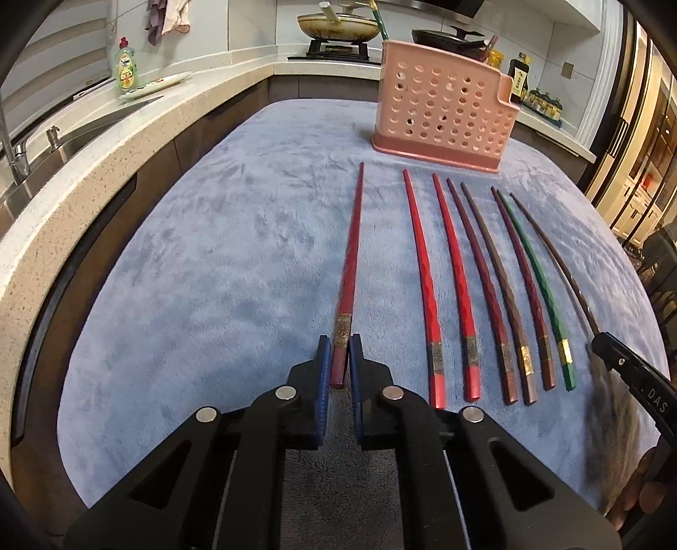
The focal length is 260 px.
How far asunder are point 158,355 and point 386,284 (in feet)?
0.502

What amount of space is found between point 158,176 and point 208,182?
10.5 cm

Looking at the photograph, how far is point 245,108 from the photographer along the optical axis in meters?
0.475

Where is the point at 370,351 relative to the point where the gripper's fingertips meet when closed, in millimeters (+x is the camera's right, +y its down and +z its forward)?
(17, 8, 8)

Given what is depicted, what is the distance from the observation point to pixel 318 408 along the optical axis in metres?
0.075

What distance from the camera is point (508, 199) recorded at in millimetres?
258

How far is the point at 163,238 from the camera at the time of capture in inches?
7.19

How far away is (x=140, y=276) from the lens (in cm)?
15.7

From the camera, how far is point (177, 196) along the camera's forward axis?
21.9cm

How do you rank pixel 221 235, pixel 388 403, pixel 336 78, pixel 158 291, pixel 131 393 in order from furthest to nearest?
pixel 336 78 > pixel 221 235 > pixel 158 291 > pixel 131 393 > pixel 388 403

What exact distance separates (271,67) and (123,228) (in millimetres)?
632

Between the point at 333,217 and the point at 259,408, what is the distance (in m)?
0.164

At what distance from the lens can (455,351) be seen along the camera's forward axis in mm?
140

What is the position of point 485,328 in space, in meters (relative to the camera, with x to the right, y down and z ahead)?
(0.097, 0.036, 0.151)

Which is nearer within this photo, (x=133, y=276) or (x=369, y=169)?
(x=133, y=276)

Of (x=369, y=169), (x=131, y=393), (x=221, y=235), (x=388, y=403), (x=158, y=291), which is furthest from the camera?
(x=369, y=169)

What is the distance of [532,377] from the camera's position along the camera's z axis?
4.87 inches

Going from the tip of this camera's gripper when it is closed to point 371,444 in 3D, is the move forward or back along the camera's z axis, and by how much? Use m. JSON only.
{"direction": "back", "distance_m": 0.065}

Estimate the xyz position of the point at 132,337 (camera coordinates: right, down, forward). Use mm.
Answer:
(-136, 41, 127)

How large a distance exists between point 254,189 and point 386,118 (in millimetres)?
175

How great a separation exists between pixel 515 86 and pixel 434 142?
40.87 inches

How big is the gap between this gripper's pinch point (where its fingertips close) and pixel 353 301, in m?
0.035

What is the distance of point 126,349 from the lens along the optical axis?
0.121 metres

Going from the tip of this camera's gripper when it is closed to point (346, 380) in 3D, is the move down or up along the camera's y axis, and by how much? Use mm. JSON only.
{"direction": "down", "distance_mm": 21}

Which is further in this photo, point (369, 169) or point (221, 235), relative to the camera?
point (369, 169)

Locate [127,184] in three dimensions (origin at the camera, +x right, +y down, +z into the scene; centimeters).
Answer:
(-22.2, -9.4, 19.2)

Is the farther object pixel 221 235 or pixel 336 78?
pixel 336 78
